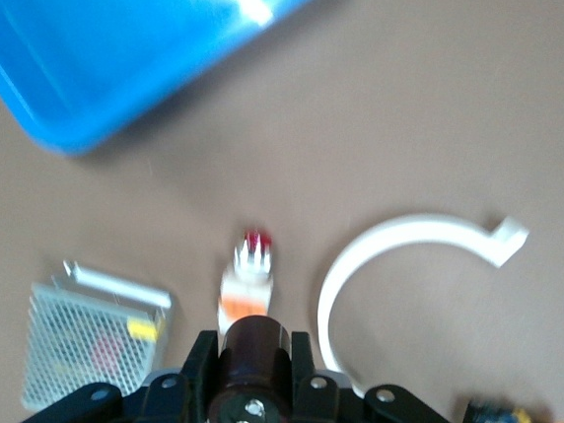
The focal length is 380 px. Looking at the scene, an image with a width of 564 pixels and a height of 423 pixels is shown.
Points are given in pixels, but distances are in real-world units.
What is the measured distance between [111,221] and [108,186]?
0.093ft

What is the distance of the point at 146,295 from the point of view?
0.31 m

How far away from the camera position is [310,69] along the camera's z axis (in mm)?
277

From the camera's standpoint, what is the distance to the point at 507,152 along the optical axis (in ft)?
0.92

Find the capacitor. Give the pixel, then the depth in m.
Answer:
(248, 376), 0.125 m

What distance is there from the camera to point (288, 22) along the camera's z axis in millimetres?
271

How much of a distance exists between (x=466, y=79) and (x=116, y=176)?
0.889ft

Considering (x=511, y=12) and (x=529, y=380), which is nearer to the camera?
(x=511, y=12)

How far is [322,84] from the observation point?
10.96 inches

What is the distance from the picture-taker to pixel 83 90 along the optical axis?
11.28 inches

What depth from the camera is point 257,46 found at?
0.28 meters

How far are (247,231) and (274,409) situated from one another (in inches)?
7.46

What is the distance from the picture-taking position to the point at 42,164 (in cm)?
30.3

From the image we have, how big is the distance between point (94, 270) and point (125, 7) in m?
0.21

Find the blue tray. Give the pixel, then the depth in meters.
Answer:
(86,61), 0.283 meters

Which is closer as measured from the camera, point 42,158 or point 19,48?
point 19,48

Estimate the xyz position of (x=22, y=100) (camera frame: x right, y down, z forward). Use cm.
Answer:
(-18.1, -7.7, 26.4)

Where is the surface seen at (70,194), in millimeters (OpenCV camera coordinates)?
(-172, -13, 306)
